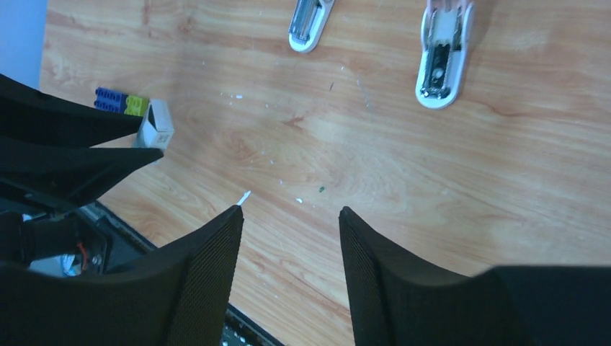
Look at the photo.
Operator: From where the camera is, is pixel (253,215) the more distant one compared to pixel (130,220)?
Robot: no
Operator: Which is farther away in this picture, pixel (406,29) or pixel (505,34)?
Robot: pixel (406,29)
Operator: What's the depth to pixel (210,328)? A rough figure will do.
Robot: 4 inches
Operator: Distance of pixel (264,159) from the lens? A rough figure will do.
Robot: 12 inches
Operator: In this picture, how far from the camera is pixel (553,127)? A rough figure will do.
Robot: 7 inches
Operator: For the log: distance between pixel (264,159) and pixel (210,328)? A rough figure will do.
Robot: 8 inches
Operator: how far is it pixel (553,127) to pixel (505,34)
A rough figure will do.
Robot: 3 inches
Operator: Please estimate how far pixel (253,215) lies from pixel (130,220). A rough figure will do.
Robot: 9 inches
